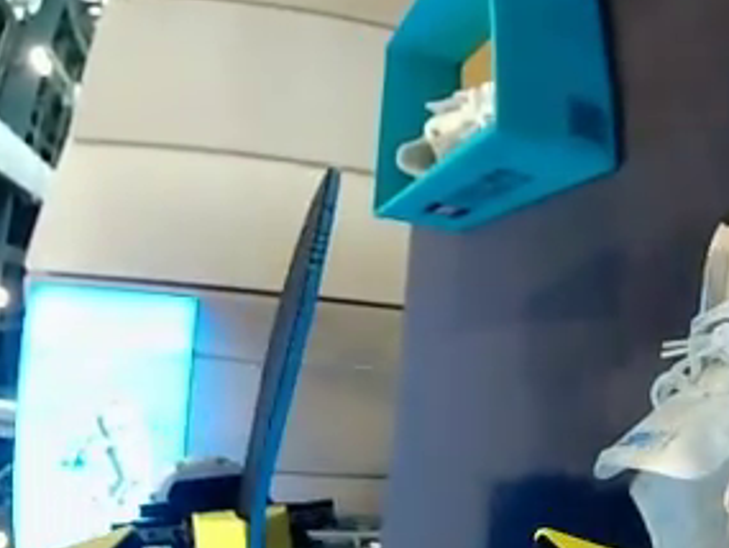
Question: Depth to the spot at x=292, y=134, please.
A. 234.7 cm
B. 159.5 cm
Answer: A

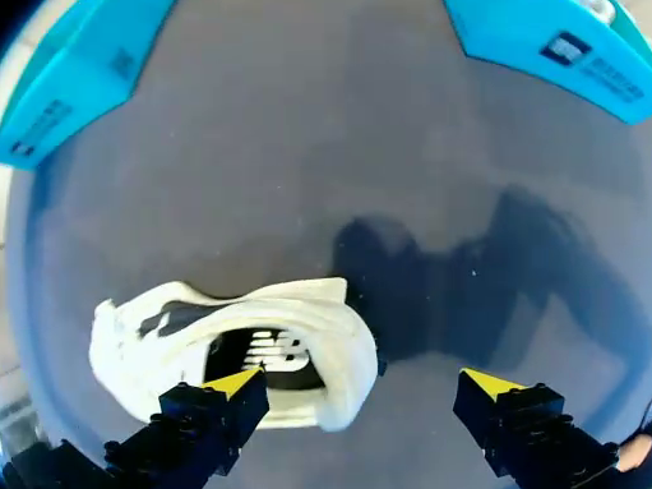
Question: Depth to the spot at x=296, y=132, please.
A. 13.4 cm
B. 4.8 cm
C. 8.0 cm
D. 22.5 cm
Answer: D

